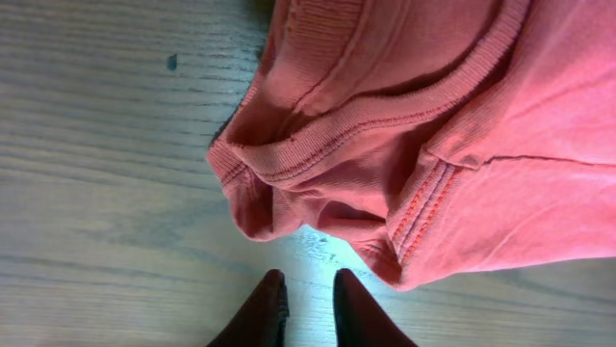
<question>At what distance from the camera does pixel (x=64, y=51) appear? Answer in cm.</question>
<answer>Its depth is about 12.0 cm.</answer>
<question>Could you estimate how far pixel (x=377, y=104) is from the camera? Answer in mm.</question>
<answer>Estimated at 90 mm.</answer>
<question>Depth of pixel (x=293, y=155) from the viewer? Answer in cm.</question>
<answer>I'd say 9.6 cm.</answer>
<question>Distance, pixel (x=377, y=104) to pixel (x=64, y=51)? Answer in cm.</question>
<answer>Just about 12.2 cm.</answer>
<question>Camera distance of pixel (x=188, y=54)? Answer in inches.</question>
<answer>Estimated at 4.7 in.</answer>
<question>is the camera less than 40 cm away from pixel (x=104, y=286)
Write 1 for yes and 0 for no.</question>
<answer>1</answer>
